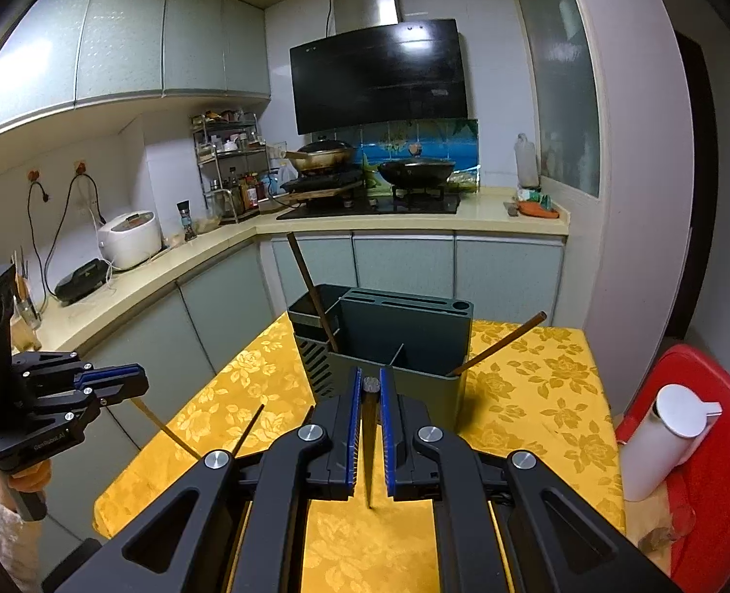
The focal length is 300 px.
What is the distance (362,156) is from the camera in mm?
1448

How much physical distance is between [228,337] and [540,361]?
106.3 centimetres

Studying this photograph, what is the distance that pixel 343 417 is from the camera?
81 millimetres

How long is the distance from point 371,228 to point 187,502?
101.4 cm

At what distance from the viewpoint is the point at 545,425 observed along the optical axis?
323 millimetres

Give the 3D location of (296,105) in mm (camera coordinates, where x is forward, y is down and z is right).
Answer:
(1278, -973, -350)

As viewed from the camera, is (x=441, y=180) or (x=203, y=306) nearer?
(x=203, y=306)

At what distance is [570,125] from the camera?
676 millimetres

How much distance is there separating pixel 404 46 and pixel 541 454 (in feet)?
4.932

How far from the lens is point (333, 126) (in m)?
1.291

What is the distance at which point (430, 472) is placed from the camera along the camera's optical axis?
62 millimetres

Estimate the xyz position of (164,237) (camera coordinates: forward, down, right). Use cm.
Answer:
(110.7, -26.9, -89.9)

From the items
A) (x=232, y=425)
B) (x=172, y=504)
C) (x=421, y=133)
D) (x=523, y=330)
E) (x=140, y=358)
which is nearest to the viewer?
(x=172, y=504)

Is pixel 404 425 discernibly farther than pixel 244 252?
No

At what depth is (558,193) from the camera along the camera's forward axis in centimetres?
88.3

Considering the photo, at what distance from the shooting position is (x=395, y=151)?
138.3 cm

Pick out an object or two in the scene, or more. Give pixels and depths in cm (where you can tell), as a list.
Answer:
- brown chopstick (498, 344): 23.3 cm
- red chair (719, 471)
- white jug (665, 441)
- dark chopstick (369, 451)

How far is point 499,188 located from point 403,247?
27.01 inches
